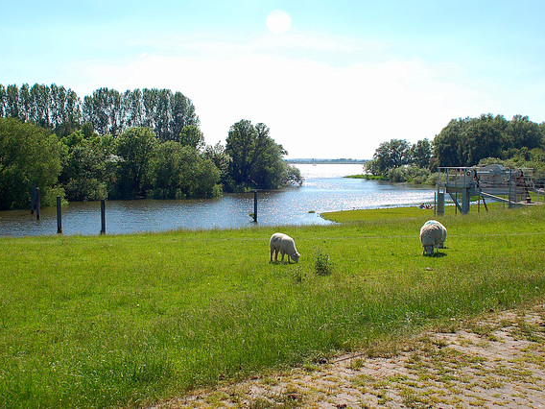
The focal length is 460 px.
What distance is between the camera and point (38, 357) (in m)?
7.18

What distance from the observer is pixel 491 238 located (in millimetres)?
21621

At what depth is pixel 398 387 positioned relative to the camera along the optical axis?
576 centimetres

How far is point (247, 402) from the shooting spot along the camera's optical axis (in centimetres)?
545

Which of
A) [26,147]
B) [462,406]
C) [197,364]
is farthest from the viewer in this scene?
[26,147]

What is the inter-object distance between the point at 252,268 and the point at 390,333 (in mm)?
7932

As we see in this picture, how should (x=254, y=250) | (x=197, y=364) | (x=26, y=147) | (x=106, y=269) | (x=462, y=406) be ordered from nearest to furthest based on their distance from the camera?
(x=462, y=406) < (x=197, y=364) < (x=106, y=269) < (x=254, y=250) < (x=26, y=147)

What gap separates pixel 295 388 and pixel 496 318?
4824 mm

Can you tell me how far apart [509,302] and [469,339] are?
2.56 metres

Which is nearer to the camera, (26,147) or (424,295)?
(424,295)

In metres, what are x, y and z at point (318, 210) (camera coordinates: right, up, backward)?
(6.21, -0.86, -63.06)

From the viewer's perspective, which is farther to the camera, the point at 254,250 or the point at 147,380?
the point at 254,250

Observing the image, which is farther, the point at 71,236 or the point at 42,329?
the point at 71,236

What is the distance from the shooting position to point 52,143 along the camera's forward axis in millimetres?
73169

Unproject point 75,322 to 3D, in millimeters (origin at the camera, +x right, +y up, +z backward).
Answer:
(-4045, -2413, -9475)

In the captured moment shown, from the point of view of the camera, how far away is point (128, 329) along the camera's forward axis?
8434 millimetres

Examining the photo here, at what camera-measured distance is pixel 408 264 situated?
52.5 ft

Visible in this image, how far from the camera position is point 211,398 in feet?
18.4

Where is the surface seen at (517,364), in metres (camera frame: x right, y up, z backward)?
(3.44, -2.24, -6.51)

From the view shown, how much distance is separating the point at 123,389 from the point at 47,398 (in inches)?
35.4

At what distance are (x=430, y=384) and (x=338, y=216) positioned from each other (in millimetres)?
46601

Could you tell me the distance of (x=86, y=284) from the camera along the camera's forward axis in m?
13.0

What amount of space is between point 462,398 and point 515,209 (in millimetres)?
30516
